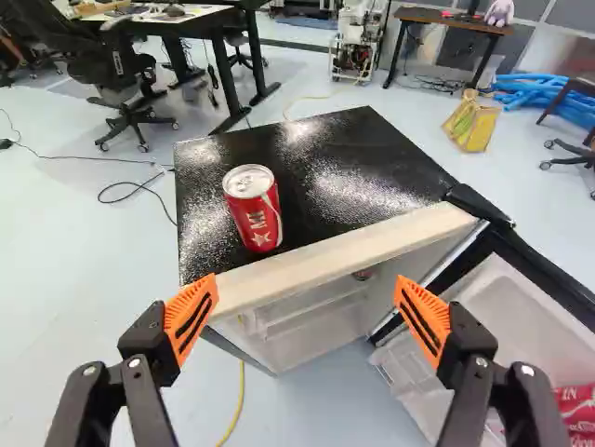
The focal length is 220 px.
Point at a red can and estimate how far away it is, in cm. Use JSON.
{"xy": [254, 209], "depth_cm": 25.5}
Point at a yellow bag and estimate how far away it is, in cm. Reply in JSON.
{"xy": [473, 121], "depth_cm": 170.4}
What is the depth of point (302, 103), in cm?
234.3
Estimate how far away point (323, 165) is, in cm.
42.0
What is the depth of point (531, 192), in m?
1.546
